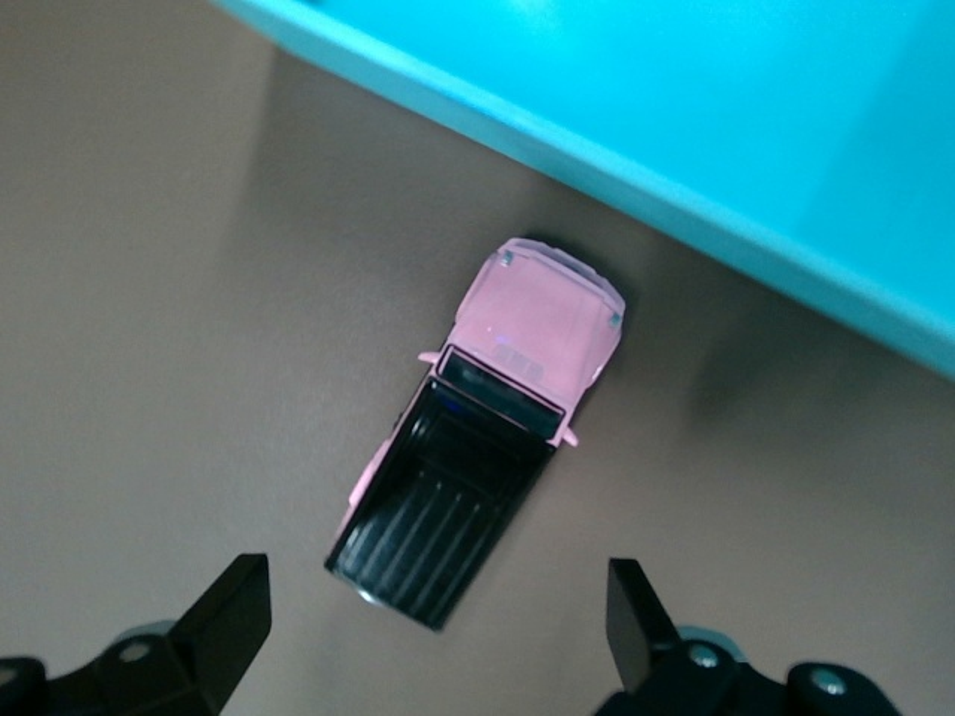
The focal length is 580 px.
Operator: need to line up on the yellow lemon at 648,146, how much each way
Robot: No yellow lemon in view, so I can't say.
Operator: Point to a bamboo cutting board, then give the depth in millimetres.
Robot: I don't see a bamboo cutting board.
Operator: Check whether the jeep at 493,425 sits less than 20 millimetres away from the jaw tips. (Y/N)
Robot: N
